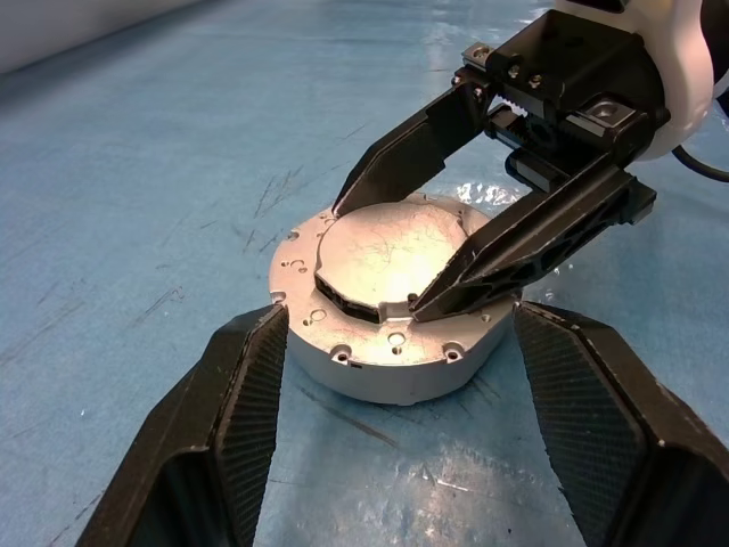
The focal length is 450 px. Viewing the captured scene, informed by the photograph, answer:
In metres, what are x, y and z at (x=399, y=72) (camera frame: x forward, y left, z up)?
(0.410, -0.032, 0.191)

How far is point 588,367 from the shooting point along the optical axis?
0.07m

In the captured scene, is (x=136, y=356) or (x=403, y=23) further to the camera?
(x=403, y=23)

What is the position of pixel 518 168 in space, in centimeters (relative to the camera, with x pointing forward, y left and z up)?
(16.9, -5.8, 4.2)

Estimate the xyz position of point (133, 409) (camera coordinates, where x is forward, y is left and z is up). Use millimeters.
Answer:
(166, 86, -48)

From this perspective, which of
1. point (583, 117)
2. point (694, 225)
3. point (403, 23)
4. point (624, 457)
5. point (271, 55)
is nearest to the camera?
point (624, 457)

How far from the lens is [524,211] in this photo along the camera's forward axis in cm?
13.0

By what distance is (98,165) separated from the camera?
0.31 m

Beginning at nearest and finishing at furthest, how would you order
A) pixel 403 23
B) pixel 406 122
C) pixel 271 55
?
pixel 406 122
pixel 271 55
pixel 403 23

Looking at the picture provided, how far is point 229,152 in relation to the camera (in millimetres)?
315

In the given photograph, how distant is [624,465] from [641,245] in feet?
0.61

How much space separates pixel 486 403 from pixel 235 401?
112 mm

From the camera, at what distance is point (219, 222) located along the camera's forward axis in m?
0.25

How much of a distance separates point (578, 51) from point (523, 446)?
125 mm

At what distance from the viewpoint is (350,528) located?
130 mm

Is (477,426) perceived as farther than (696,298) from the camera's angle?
No

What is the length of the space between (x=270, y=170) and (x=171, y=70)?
257mm

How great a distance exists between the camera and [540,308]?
0.10 metres

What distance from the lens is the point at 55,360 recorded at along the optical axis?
0.18m

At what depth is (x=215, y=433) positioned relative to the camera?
0.06m

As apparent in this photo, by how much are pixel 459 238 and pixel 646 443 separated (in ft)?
0.34

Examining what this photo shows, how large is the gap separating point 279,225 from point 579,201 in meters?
0.16

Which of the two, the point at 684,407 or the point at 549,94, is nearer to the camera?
the point at 684,407
